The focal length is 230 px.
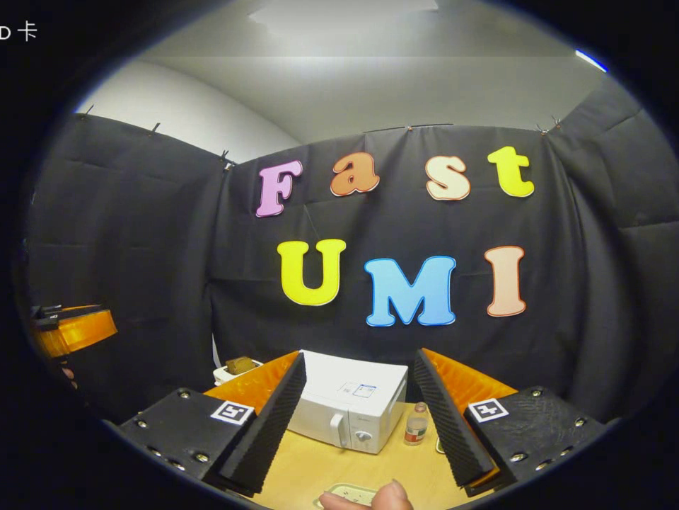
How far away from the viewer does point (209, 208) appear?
3.776 ft

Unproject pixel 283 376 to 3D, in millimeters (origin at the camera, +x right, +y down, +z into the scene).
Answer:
(-34, 79, 112)

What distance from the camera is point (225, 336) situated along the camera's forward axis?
1.060 m

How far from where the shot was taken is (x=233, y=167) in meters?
1.212

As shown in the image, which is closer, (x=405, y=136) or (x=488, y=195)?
(x=488, y=195)

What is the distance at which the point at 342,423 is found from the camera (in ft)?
1.249

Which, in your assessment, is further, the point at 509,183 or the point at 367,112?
the point at 367,112

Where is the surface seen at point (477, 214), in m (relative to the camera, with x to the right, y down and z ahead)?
(0.501, -0.170, 0.707)

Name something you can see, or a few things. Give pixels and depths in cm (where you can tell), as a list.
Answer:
- pale dish (344,492)
- white dish (226,377)
- microwave (347,411): 38.1 cm
- small bottle (416,423): 38.0 cm

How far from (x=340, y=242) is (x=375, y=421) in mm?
702

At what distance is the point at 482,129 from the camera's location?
77.7 cm

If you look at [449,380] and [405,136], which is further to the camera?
[405,136]

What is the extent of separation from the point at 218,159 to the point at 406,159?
113.0 cm

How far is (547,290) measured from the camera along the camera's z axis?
1.768 ft

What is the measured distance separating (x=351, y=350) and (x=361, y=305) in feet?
0.688

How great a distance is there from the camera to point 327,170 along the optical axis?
983 millimetres

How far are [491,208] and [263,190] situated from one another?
40.64 inches

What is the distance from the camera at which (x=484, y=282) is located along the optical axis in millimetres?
651
